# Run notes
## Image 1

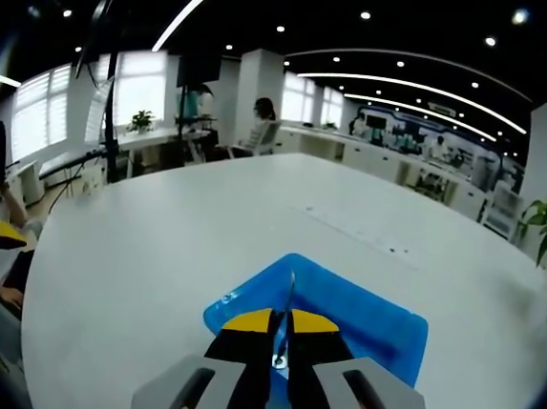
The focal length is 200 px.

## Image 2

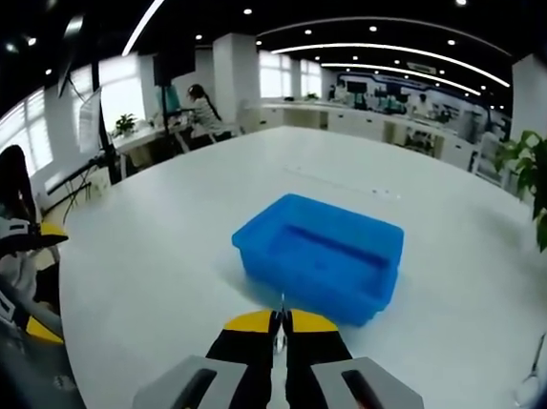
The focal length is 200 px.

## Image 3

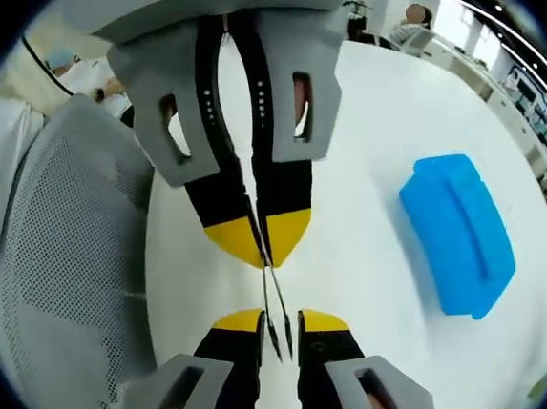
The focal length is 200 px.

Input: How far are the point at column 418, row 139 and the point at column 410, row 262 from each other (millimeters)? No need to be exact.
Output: approx. 203 mm
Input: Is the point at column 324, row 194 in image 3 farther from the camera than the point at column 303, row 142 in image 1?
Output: no
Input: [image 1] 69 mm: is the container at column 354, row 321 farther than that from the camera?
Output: yes
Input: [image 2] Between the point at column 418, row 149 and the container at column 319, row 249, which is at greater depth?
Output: the point at column 418, row 149
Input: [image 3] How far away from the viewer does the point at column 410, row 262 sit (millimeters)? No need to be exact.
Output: approx. 162 mm
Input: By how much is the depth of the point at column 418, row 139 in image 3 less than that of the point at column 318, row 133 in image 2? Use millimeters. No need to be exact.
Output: 663 mm
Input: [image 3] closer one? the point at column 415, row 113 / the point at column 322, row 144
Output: the point at column 322, row 144
